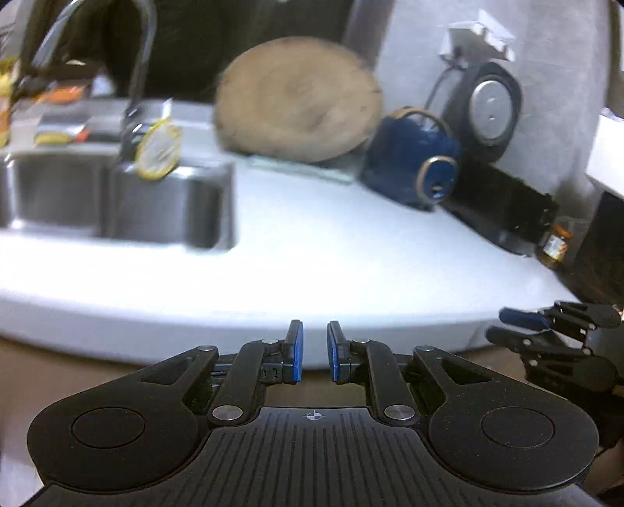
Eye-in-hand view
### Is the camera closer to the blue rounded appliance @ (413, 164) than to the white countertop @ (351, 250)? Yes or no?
No

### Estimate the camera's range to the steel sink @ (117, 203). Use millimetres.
Around 518 mm

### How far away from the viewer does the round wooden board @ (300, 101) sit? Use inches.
Around 23.7 in

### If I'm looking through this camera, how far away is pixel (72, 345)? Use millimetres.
Around 169 mm

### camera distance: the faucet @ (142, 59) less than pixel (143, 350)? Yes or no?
No

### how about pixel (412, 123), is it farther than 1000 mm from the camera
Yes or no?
No

